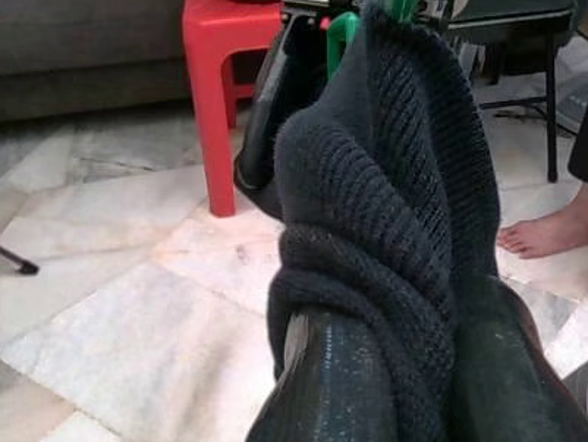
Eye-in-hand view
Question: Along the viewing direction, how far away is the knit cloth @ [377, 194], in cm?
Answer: 7.6 cm

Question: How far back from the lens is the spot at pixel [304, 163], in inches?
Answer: 3.3 in

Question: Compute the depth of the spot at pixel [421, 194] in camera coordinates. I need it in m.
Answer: 0.086 m

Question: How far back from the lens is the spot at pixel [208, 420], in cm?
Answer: 100.3 cm

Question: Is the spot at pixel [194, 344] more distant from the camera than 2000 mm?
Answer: nope

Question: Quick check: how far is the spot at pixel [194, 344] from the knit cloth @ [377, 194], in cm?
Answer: 108.6 cm

